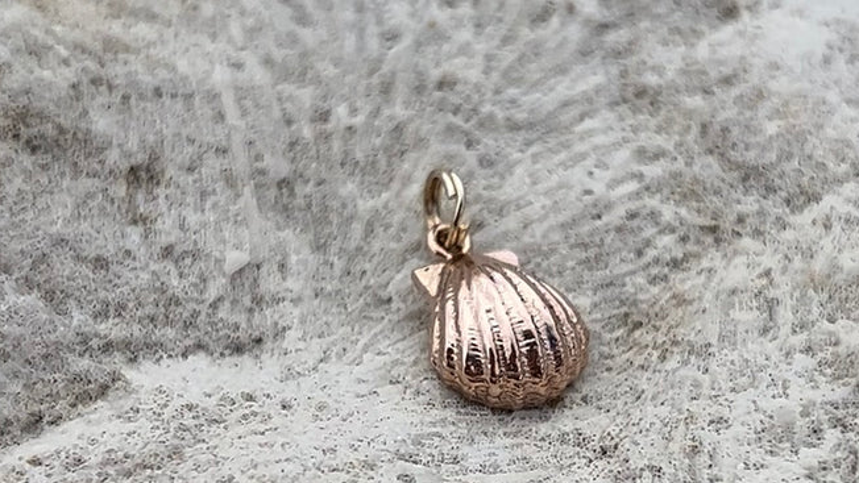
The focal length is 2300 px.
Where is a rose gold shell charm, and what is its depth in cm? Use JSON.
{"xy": [494, 316], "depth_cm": 13.7}
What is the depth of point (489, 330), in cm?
13.7
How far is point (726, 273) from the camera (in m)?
0.14
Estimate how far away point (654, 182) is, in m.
0.15
